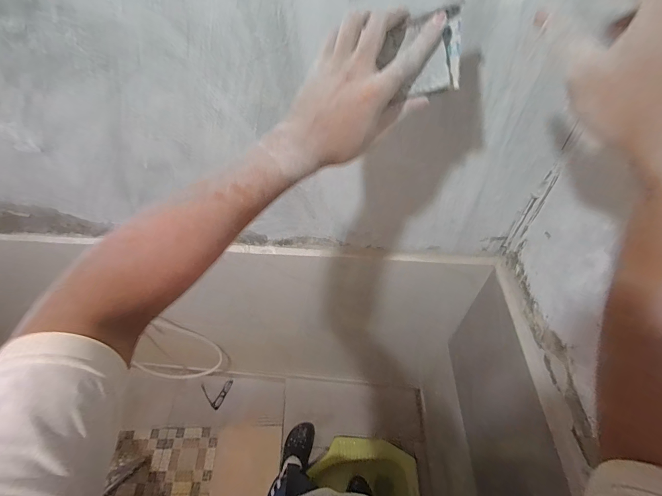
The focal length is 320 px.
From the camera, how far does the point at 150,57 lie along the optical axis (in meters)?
0.405

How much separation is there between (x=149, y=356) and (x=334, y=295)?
0.925 meters

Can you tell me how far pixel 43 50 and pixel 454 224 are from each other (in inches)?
26.14

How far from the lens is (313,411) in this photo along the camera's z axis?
142.6cm

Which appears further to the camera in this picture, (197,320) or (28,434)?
(197,320)

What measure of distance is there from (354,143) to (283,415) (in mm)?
1450

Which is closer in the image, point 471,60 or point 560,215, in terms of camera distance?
point 471,60

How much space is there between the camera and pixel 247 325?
1.569m

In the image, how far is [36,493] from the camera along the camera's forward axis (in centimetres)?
18.4

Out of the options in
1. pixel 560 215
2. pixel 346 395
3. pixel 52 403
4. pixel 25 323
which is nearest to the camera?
pixel 52 403

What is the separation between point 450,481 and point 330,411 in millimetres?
526

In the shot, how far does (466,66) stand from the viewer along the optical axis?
1.241 feet

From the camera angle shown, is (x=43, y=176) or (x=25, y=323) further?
(x=43, y=176)

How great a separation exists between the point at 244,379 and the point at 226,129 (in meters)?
1.399

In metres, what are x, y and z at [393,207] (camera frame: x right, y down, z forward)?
(0.115, -0.074, 0.584)

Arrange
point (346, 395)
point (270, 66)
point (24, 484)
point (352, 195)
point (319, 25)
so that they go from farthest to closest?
1. point (346, 395)
2. point (352, 195)
3. point (270, 66)
4. point (319, 25)
5. point (24, 484)

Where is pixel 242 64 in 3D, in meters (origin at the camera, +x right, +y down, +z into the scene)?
(-0.113, -0.234, 0.406)

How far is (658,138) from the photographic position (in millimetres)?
197

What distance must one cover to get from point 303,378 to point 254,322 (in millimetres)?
353

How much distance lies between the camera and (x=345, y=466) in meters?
1.292

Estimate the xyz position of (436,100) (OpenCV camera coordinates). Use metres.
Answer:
(0.139, -0.195, 0.421)

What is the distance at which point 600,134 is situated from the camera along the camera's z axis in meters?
0.217

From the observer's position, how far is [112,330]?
281 millimetres
